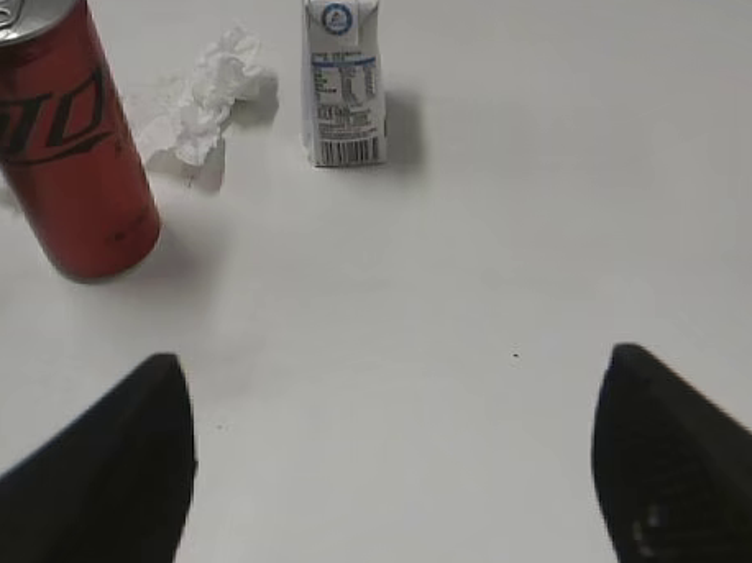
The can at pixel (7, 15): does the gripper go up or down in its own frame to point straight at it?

Move up.

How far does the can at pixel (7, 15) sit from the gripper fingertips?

9.4 in away.

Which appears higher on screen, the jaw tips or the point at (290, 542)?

The jaw tips are higher in the photo.

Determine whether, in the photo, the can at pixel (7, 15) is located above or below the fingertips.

The can at pixel (7, 15) appears above the fingertips in the photo.

